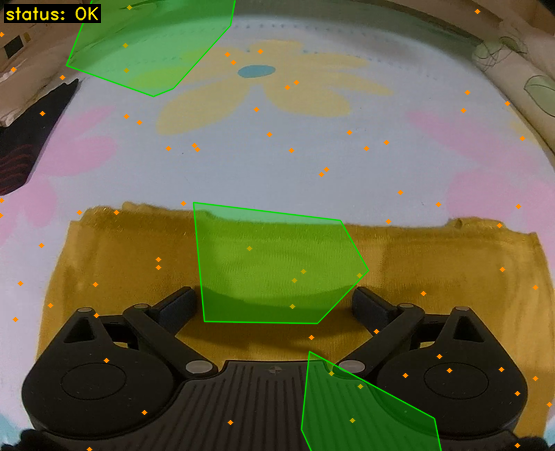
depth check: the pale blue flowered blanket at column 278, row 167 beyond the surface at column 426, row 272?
Yep.
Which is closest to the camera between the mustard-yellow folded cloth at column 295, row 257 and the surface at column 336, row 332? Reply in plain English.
The surface at column 336, row 332 is the nearer one.
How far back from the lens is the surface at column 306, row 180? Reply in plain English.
188 millimetres or so.
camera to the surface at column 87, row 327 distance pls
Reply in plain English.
75 millimetres.
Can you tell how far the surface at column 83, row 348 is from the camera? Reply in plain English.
Roughly 58 millimetres.
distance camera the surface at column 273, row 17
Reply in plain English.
Depth: 397 millimetres.
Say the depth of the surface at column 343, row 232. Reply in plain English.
The depth is 159 millimetres.
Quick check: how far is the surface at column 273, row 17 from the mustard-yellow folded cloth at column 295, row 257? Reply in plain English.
Straight line: 520 millimetres.
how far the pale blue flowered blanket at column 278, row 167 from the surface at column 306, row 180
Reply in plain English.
About 24 millimetres, straight-line.
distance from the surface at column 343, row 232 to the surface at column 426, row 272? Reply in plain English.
I get 59 millimetres.
